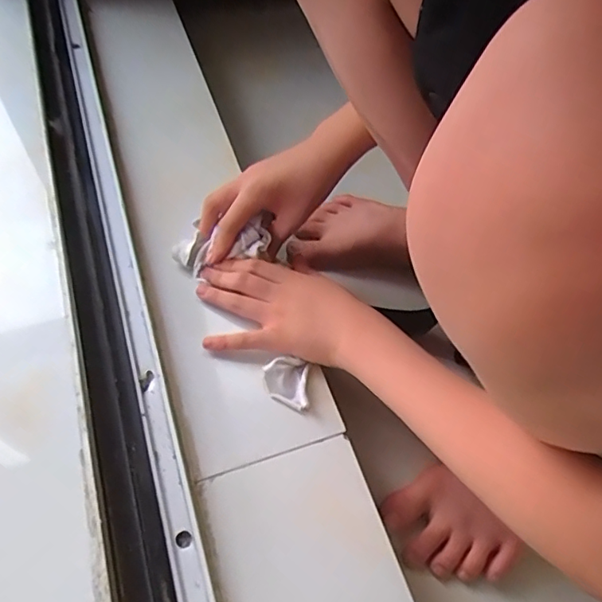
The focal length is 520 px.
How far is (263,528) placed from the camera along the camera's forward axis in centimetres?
35.9

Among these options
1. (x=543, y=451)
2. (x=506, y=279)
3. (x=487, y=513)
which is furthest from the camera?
(x=487, y=513)

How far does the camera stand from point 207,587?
32.4 cm

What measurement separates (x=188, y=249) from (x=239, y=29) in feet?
1.434

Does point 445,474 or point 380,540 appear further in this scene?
point 445,474

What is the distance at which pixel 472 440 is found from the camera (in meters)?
0.324

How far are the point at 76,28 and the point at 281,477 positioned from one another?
57.6 cm

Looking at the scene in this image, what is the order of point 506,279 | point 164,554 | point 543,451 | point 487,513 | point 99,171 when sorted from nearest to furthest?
point 506,279 < point 543,451 < point 164,554 < point 487,513 < point 99,171

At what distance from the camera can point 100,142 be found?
0.526 meters

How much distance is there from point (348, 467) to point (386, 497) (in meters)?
0.063

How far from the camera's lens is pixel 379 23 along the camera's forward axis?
0.268m

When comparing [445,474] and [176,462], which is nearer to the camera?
[176,462]

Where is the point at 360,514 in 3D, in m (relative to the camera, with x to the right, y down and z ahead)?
(0.043, 0.153, 0.375)

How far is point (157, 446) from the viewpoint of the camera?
367 millimetres

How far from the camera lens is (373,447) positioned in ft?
1.458

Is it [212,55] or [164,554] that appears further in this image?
[212,55]

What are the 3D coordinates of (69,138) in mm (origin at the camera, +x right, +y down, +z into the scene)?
(-226, -159, 512)

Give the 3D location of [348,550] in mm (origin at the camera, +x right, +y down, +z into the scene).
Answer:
(33, 172, 361)

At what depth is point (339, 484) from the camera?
38.2 cm

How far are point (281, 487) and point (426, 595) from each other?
144 millimetres

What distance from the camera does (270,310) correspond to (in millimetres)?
422

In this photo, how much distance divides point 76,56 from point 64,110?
0.098 metres

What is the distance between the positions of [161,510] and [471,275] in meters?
0.287
